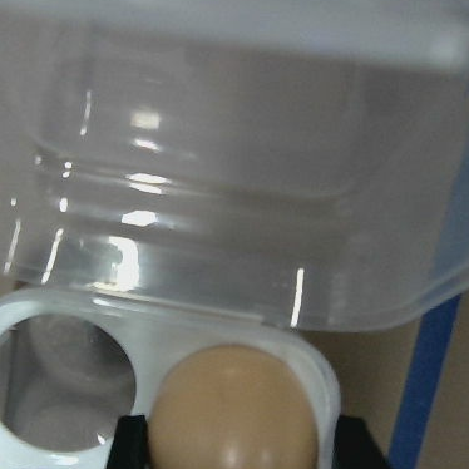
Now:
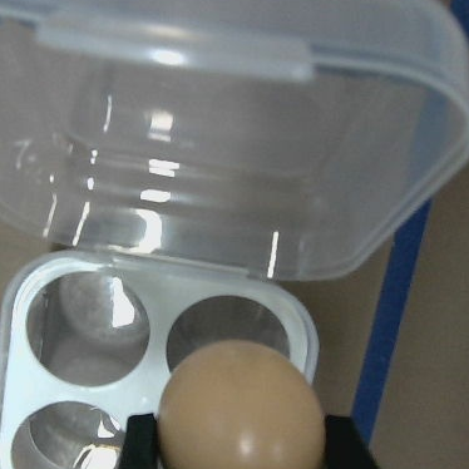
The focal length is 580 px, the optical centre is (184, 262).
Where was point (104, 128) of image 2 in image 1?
[82, 132]
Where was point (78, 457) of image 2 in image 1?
out of view
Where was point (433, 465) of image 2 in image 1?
out of view
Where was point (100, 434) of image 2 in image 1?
out of view
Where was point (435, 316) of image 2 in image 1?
out of view
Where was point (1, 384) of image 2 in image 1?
out of view
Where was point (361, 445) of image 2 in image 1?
on the gripper
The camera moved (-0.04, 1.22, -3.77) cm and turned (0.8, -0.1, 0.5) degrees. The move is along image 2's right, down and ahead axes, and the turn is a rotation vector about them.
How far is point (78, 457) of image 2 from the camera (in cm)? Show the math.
In image 1: out of view, so can't triangulate
Depth ~ 22.3 cm
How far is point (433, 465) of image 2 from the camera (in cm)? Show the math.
In image 1: out of view, so can't triangulate
Depth ~ 22.9 cm
